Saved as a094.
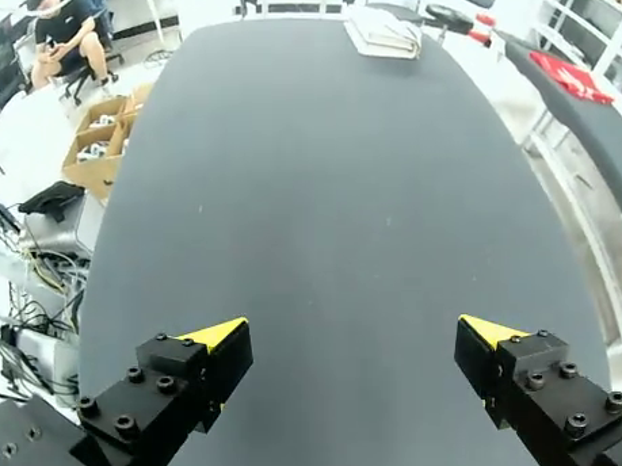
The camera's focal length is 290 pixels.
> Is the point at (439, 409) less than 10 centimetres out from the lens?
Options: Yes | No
No
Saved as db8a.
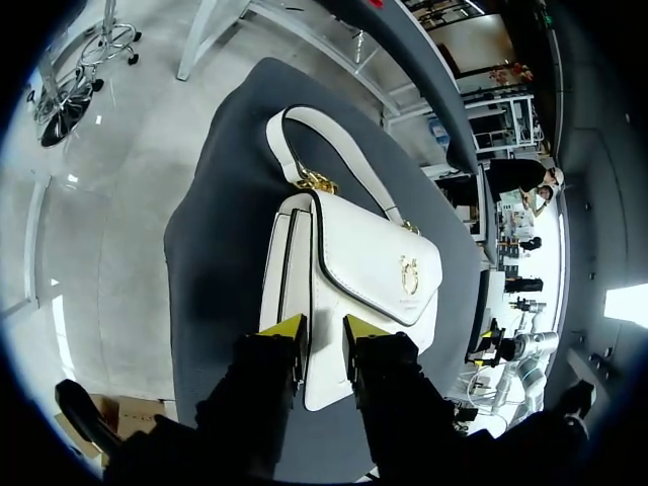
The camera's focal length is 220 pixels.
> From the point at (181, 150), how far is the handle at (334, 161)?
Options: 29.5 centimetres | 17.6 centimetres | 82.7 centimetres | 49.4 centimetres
82.7 centimetres
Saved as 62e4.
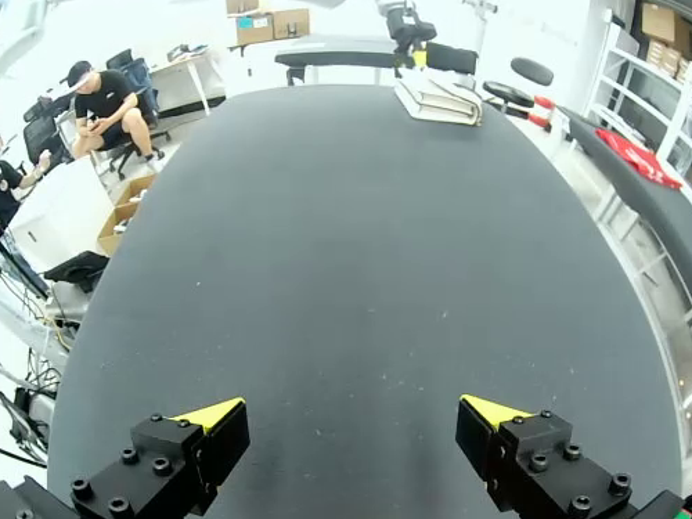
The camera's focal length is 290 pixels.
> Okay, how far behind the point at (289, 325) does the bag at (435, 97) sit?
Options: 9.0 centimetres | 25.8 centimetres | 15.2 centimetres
25.8 centimetres
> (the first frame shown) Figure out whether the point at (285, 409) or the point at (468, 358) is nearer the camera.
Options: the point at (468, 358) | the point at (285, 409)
the point at (468, 358)
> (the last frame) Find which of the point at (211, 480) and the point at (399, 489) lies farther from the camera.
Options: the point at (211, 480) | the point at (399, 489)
the point at (399, 489)
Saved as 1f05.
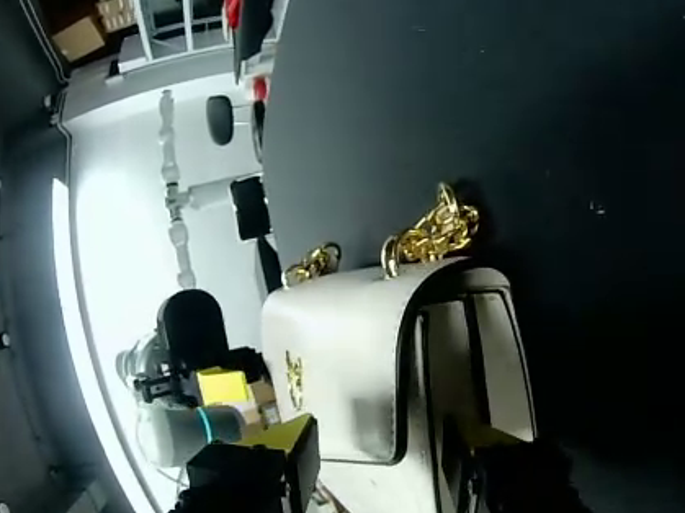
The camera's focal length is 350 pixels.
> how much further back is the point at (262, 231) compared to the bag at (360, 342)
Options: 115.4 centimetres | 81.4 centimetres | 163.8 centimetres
163.8 centimetres
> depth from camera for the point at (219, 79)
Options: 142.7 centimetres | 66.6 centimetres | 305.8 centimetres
305.8 centimetres
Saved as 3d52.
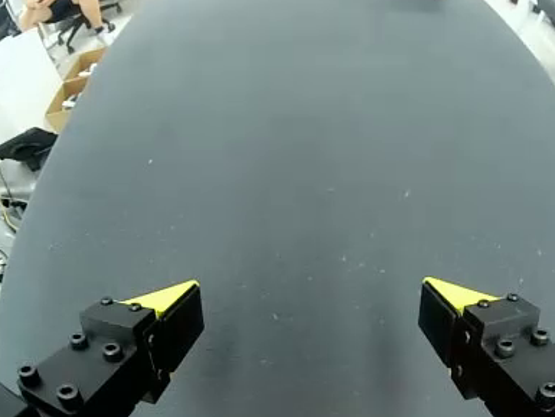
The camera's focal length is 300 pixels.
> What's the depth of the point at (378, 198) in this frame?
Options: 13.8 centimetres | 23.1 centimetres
23.1 centimetres
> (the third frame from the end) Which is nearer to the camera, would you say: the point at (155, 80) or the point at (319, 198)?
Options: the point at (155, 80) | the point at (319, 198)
the point at (319, 198)
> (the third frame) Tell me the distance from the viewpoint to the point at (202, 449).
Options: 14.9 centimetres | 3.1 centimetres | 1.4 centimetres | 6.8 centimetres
6.8 centimetres
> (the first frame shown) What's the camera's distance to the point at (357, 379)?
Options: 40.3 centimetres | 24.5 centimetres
24.5 centimetres
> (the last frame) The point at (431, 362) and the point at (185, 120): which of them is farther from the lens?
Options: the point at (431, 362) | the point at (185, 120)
the point at (185, 120)
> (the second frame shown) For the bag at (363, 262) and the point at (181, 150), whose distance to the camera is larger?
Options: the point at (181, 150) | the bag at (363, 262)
the point at (181, 150)
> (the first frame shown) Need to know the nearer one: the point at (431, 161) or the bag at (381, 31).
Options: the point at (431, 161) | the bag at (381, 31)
the point at (431, 161)
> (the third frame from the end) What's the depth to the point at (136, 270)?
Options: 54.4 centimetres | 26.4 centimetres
26.4 centimetres
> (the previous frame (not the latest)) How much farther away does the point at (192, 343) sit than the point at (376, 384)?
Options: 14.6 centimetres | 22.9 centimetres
22.9 centimetres
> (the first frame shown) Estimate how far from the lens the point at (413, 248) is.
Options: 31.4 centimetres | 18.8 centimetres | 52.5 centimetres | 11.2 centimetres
31.4 centimetres
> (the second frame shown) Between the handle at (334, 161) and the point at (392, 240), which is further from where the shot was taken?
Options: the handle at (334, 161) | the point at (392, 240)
the handle at (334, 161)
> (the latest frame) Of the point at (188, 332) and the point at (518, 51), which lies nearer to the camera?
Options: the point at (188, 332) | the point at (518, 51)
the point at (188, 332)
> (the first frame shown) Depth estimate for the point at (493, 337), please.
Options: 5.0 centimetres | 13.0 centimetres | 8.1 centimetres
8.1 centimetres
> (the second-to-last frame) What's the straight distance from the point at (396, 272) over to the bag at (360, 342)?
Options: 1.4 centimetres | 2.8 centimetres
2.8 centimetres
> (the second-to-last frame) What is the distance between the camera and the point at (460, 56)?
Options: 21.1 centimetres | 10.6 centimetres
10.6 centimetres
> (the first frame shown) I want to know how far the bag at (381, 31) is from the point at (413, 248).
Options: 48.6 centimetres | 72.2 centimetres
48.6 centimetres
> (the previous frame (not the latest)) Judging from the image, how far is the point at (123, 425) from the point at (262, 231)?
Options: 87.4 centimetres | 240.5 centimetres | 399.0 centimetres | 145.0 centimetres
240.5 centimetres
